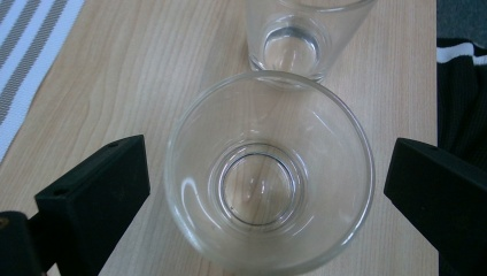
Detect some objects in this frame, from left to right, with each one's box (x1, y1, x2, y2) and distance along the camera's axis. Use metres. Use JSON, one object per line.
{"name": "striped cloth", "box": [0, 0, 84, 162], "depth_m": 0.204}
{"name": "striped cloth", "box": [436, 39, 487, 276], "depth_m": 0.235}

